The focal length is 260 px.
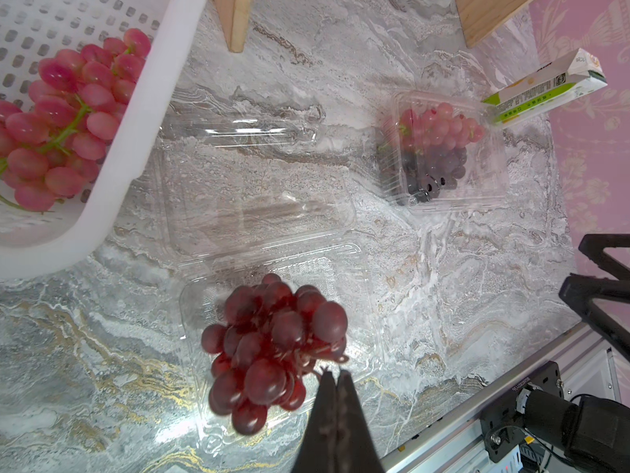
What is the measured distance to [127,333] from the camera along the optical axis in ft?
0.79

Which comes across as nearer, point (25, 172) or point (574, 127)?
point (25, 172)

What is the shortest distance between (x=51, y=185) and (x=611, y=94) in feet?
2.70

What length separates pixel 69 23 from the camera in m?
0.23

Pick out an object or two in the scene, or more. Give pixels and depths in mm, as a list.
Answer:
- open container (354,283): 318 mm
- basket (101,205): 149 mm

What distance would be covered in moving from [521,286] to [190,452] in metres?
0.51

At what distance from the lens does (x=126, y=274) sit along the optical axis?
9.53 inches

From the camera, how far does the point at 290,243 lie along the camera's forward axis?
294 millimetres

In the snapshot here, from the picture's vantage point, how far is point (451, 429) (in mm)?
355

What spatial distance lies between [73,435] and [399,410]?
318mm

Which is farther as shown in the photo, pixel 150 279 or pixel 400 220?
pixel 400 220

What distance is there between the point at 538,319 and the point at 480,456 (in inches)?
9.29

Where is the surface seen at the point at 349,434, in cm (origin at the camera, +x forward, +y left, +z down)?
(6.6, -0.9, 4.6)

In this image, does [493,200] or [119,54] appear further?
[493,200]

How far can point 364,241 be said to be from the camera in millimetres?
326

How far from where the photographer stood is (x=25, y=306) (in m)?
0.22

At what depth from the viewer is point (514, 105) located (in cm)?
36.5

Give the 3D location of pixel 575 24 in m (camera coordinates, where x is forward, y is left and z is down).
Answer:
(0.484, -0.526, -0.401)
